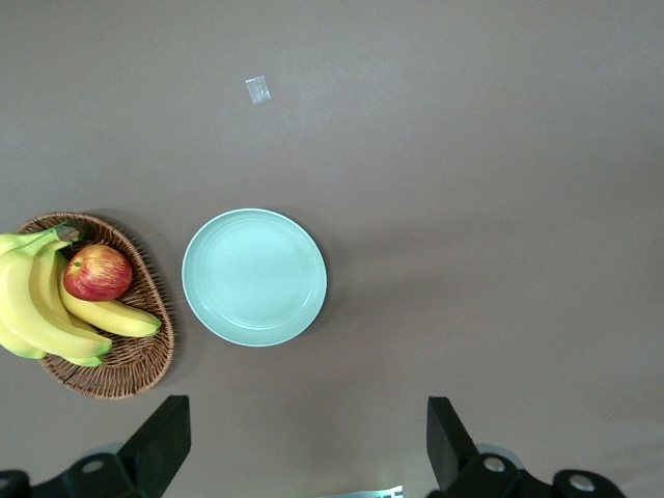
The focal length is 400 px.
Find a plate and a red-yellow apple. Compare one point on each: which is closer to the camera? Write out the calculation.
Plate: at (254, 277), depth ≈ 56.8 cm
Red-yellow apple: at (98, 274), depth ≈ 50.1 cm
Depths: 50.1 < 56.8
Closer: red-yellow apple
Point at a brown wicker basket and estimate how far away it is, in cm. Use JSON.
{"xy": [137, 363], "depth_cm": 60.0}
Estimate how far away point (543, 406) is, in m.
0.62
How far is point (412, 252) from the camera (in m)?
0.56
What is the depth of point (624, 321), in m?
0.59
